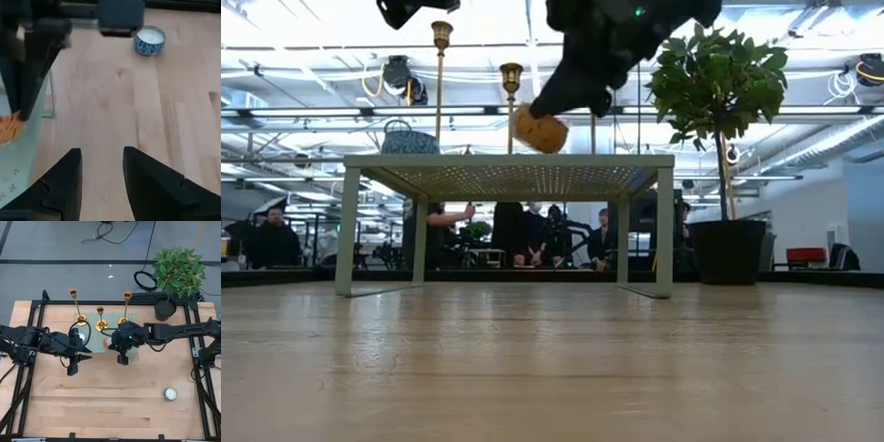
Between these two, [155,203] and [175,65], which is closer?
[155,203]

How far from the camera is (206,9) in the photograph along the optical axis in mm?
632

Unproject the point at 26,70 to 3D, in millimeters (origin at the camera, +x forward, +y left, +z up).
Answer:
(189, 66, 31)

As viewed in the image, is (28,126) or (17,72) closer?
(17,72)

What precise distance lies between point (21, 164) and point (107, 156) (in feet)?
0.600

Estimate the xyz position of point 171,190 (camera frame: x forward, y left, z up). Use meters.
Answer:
(0.069, -0.016, -0.021)

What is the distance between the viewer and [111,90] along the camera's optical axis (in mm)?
462

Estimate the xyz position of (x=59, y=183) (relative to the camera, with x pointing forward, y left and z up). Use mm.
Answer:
(70, 15, -21)

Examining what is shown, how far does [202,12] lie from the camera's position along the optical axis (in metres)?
0.632

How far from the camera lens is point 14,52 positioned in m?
0.186

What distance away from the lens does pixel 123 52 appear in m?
0.522

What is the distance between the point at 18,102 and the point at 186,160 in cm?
29.6

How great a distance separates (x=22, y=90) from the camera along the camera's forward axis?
0.632 ft

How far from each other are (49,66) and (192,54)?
0.406 meters

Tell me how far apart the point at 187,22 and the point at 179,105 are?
24.4 centimetres

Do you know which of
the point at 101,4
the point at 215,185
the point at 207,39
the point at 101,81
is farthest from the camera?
the point at 207,39

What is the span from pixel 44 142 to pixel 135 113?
16.3cm

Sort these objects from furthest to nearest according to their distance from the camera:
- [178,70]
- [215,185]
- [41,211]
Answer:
[178,70], [215,185], [41,211]

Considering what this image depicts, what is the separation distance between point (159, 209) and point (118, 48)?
18.95 inches

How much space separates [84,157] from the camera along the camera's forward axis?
382 mm

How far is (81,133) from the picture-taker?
40.4cm

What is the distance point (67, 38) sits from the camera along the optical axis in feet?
0.612

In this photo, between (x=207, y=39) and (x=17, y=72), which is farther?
(x=207, y=39)
